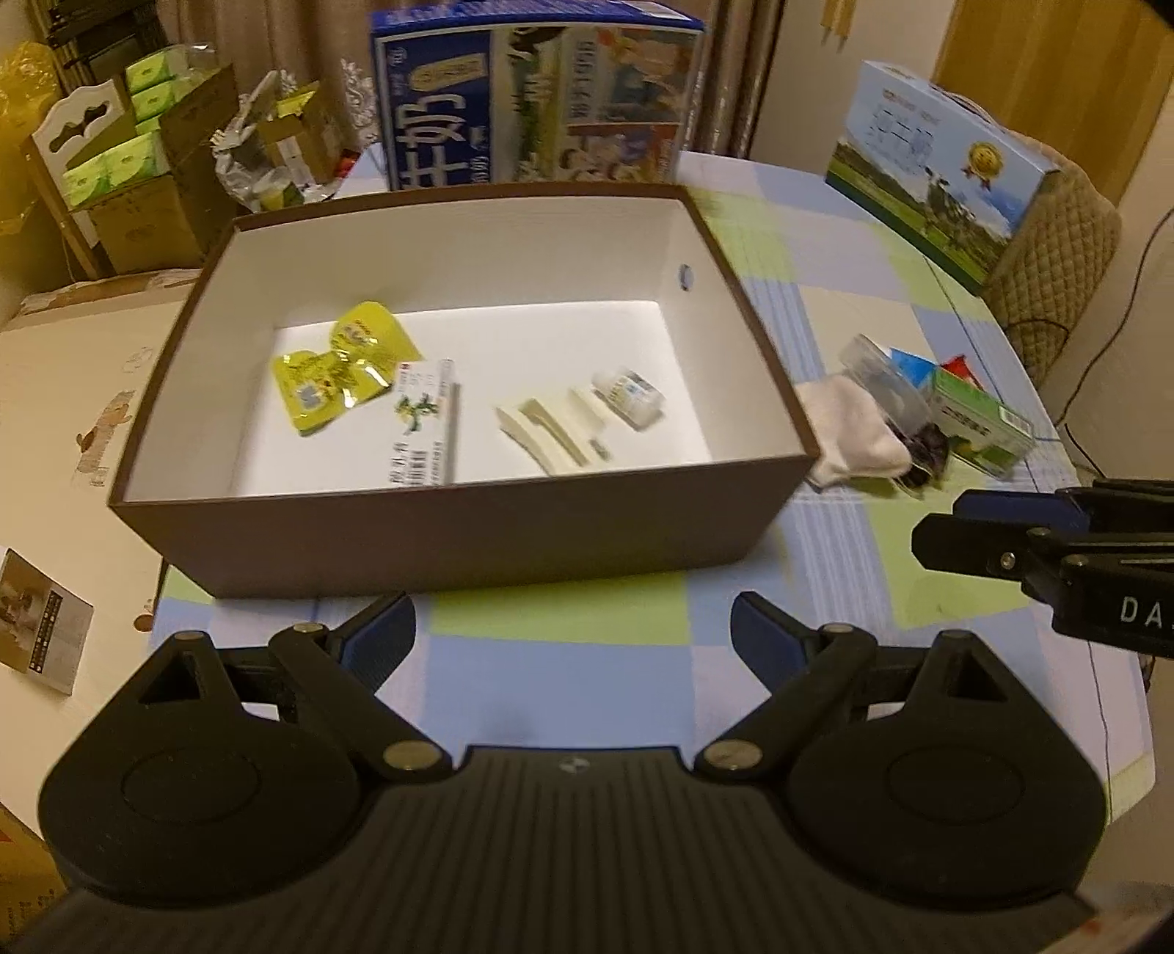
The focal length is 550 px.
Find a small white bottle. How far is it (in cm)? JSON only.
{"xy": [629, 395], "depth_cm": 37.0}
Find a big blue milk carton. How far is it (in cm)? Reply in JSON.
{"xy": [491, 91], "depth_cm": 36.7}
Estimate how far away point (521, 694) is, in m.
0.279
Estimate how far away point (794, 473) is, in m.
0.244
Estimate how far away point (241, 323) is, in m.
0.352
